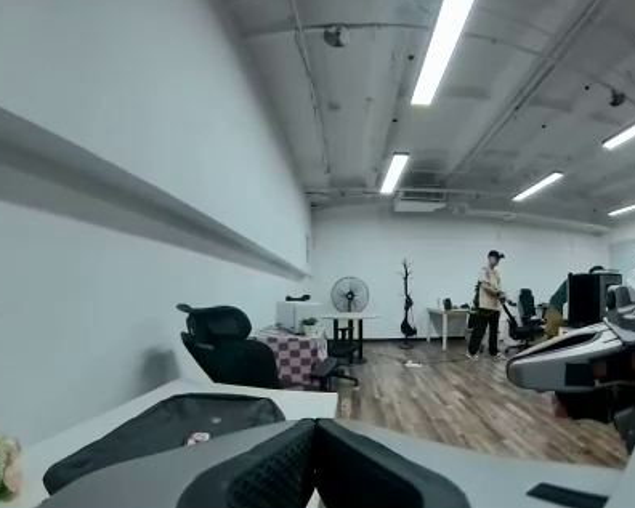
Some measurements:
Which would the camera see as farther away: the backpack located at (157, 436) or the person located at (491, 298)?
The person
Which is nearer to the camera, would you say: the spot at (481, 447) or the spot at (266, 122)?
The spot at (481, 447)
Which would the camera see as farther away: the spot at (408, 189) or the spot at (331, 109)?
The spot at (408, 189)
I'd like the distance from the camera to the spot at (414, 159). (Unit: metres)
4.22 metres
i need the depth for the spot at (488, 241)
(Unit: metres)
4.96 metres
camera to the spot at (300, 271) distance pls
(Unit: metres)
3.98 metres
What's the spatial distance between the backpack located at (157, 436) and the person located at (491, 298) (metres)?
4.28 metres
